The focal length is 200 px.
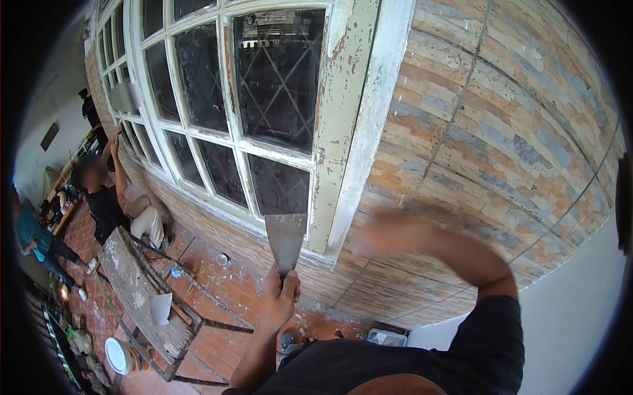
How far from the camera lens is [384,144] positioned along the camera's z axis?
1.126 ft

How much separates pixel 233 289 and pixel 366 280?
3.580 feet

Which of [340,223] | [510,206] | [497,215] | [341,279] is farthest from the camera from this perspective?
[341,279]

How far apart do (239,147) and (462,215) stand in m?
0.595

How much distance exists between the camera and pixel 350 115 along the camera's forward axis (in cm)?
34.9

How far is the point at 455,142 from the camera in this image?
0.275 m

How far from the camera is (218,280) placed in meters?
1.377

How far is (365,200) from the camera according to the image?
1.511ft

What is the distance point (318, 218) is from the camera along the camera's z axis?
62.2cm

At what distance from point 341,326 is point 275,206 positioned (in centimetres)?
105.3

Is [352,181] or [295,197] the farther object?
[295,197]

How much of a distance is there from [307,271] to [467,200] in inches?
30.49

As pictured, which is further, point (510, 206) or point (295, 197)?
point (295, 197)

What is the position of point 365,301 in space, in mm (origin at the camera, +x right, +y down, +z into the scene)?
(224, 515, 969)

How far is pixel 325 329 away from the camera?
3.980ft

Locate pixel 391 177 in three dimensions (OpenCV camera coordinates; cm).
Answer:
(13.8, -5.3, 38.9)

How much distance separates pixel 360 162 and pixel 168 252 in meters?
1.863

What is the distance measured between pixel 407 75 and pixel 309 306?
4.735 ft

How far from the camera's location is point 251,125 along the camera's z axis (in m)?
0.469

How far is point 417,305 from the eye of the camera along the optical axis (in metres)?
0.792

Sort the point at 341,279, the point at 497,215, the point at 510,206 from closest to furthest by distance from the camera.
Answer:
1. the point at 510,206
2. the point at 497,215
3. the point at 341,279

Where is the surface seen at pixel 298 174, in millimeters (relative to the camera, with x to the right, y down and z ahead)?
(-66, -79, 534)
